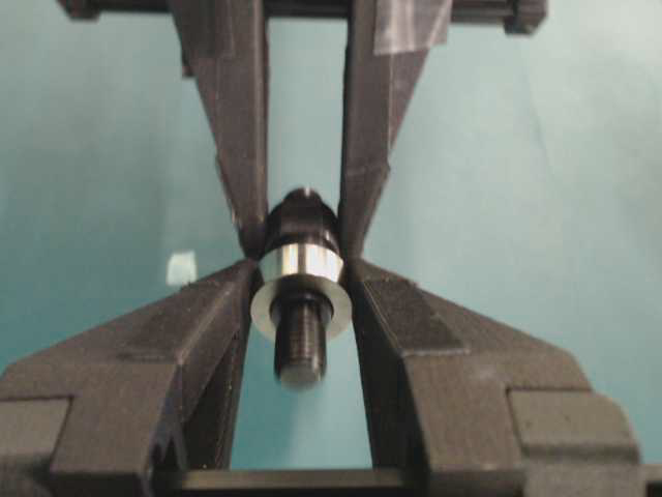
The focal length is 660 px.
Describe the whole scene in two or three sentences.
Dark gripper jaws reach in from the bottom, and two more dark tapered fingers come down from the top, meeting around a small metal part in the middle. The part has a shiny silver ring and a dark threaded end that points toward the camera. Behind it is a plain blue-green background with a small pale patch to the left.
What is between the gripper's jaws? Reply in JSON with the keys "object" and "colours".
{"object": "small threaded metal part with a ring around it", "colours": ["black", "silver"]}
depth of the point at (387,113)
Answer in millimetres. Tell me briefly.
Around 127 mm.
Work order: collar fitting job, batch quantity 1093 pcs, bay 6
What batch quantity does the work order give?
1093 pcs
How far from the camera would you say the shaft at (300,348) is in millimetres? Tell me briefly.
Approximately 132 mm.
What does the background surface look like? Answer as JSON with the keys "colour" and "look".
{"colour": "blue-green", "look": "plain and mostly bare"}
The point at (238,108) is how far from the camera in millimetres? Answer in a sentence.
It's about 128 mm away.
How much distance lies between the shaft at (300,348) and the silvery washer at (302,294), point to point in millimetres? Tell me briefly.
Roughly 18 mm.
